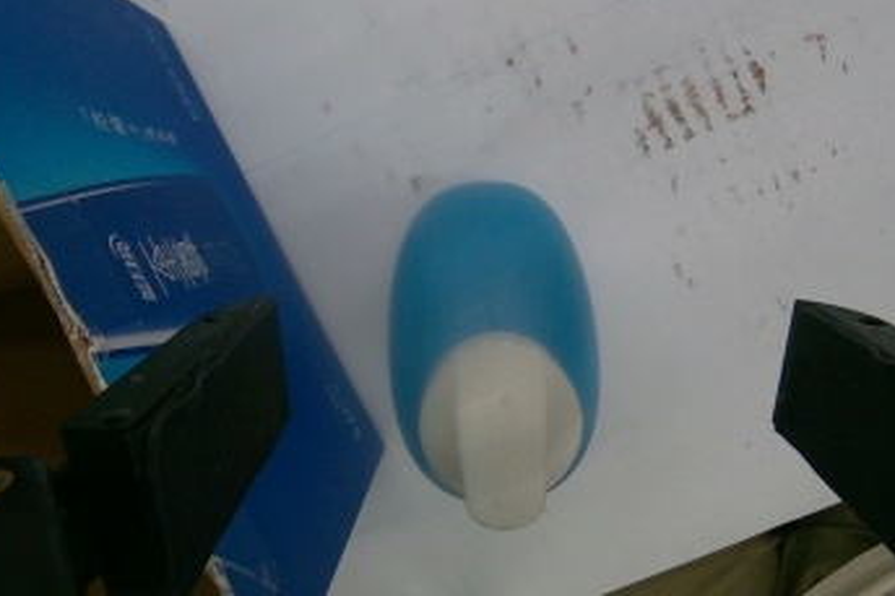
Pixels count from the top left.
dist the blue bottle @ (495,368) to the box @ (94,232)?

Roughly 4.8 inches

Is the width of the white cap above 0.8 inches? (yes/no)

Yes

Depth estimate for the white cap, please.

Roughly 4.1 inches

